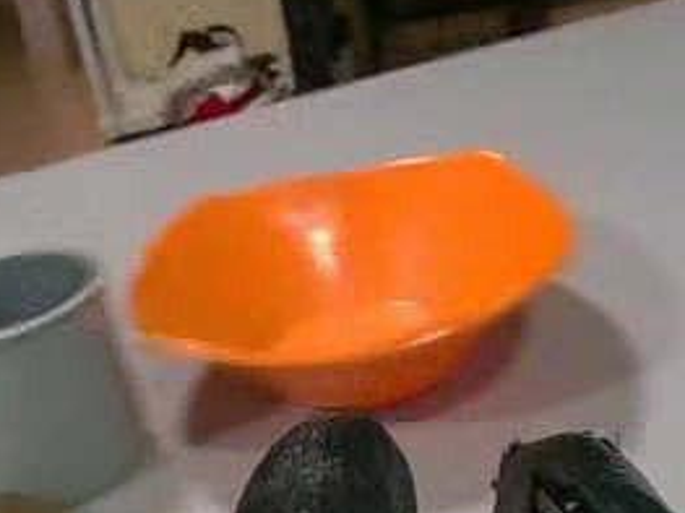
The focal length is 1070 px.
Operator: Point (584, 326) closer than point (50, 407)? Return a boolean.
Robot: False
Operator: does point (571, 402) exceed 50 centimeters in distance from the camera
Return a boolean.
Robot: False
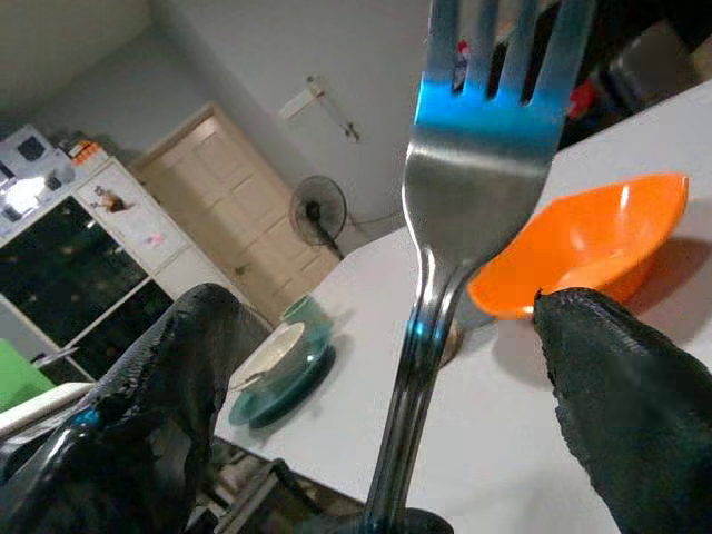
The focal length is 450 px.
Operator: Point (260, 379) closer than point (160, 350)? Return a boolean.
Robot: False
Operator: does point (278, 452) exceed 40 centimeters in distance from the camera
Return a boolean.
Robot: True
